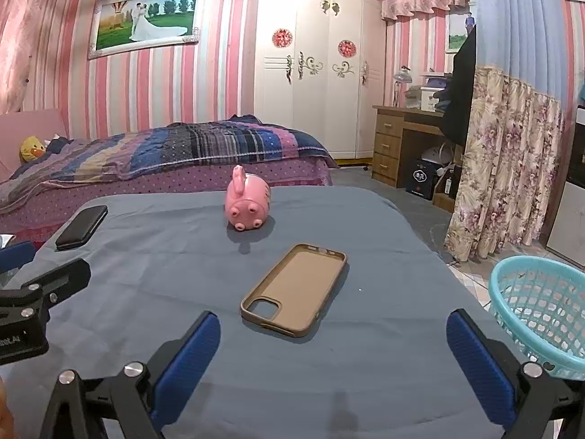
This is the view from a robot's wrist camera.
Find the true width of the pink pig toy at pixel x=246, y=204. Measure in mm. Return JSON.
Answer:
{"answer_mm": 74}
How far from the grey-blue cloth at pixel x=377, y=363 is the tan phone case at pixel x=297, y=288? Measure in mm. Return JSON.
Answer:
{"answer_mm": 127}
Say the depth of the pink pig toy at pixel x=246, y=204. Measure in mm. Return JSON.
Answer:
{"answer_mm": 414}
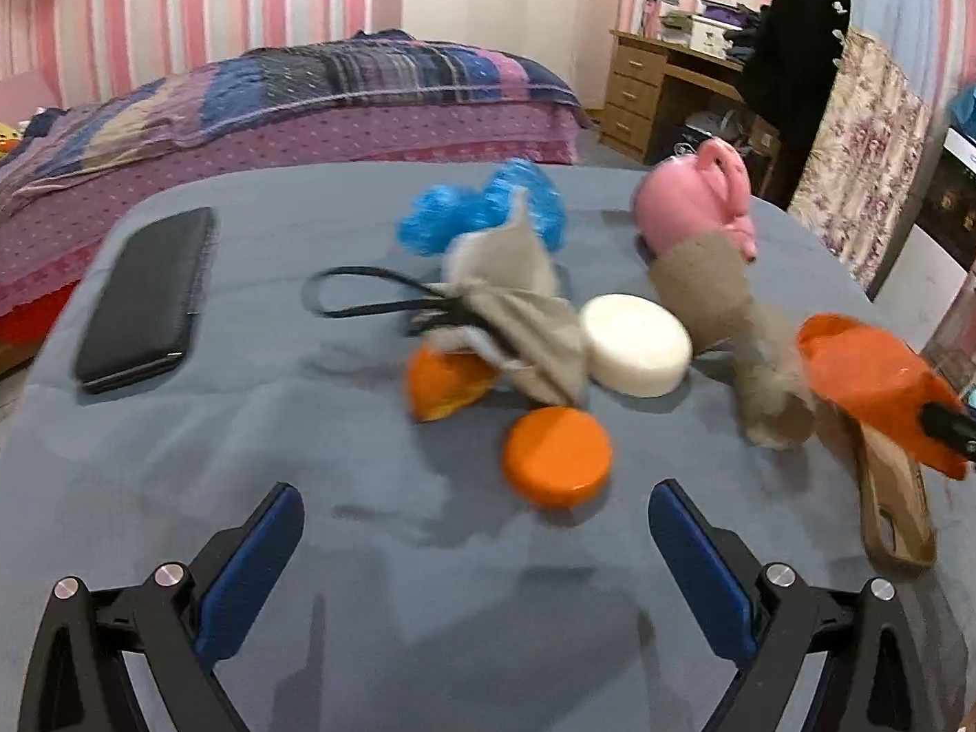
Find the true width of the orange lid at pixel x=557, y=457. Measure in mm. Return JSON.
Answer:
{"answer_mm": 42}
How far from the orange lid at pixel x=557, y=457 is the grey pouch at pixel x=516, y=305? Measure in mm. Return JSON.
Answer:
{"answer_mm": 56}
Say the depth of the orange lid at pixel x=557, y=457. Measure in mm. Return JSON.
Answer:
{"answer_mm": 149}
